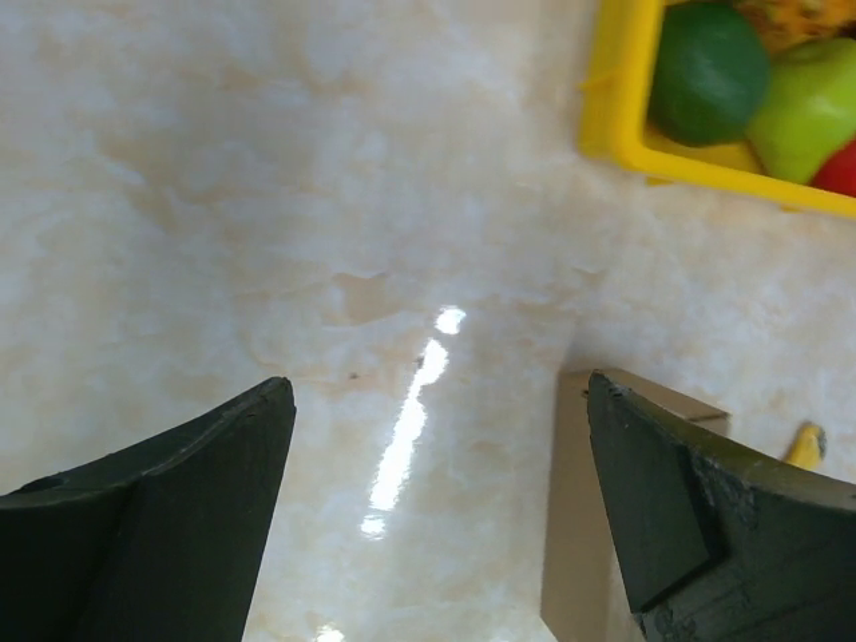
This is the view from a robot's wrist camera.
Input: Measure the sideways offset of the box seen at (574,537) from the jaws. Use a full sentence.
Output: The side-to-side move that centers the gripper on the box seen at (574,537) is 87 mm to the right.
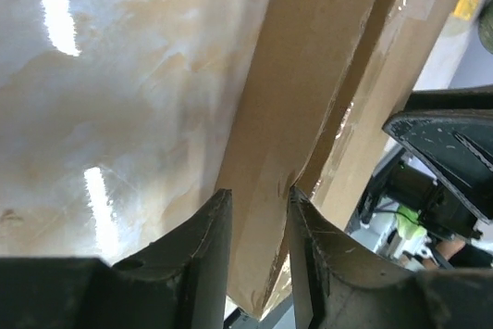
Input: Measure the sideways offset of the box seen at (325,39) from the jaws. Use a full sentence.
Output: The side-to-side move that centers the gripper on the box seen at (325,39) is 25 mm to the right.
